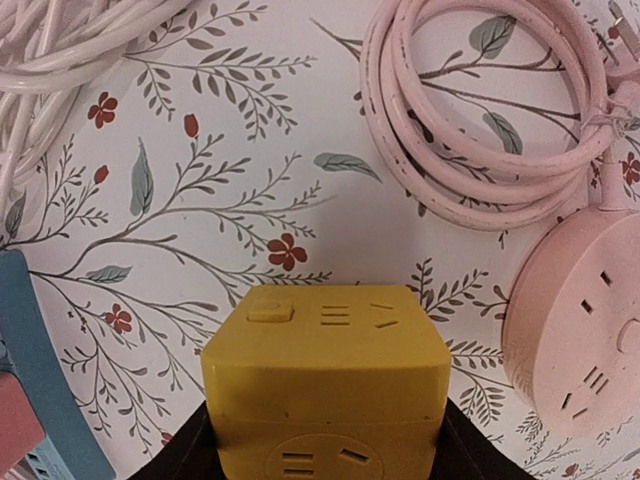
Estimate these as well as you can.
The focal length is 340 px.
The yellow cube plug @ [325, 370] sits 3 inches from the camera.
The additional distance from the camera to point [327, 154], beyond point [274, 421], is 2 inches.
Looking at point [604, 350] and point [245, 379], the one further back is point [604, 350].
Point [149, 256] appears at a camera distance of 5 inches.
